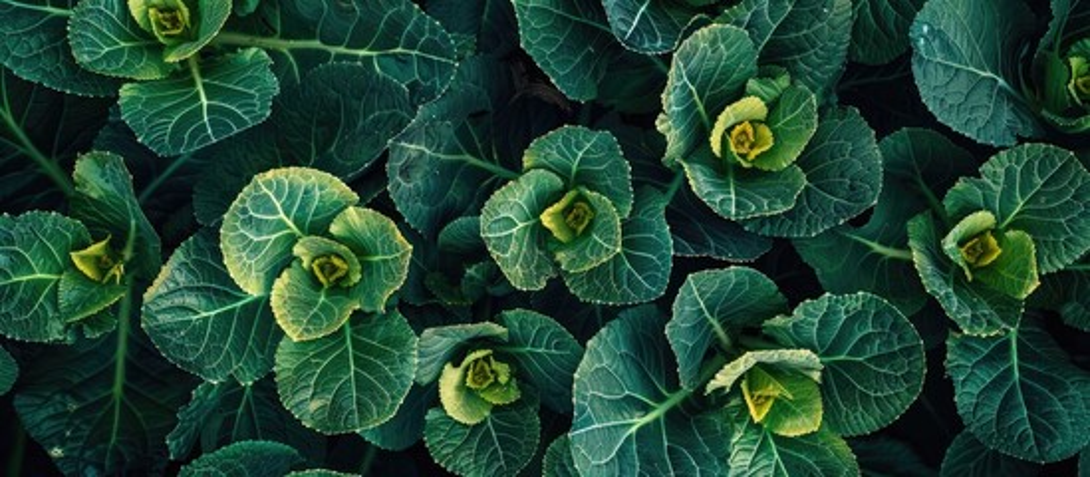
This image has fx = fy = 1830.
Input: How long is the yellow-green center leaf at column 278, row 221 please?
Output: Approximately 0.14 m.
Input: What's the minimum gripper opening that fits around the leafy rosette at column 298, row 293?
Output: Approximately 0.27 m.
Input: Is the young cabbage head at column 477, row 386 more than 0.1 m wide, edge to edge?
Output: No.
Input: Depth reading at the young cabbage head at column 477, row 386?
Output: Approximately 1.97 m.
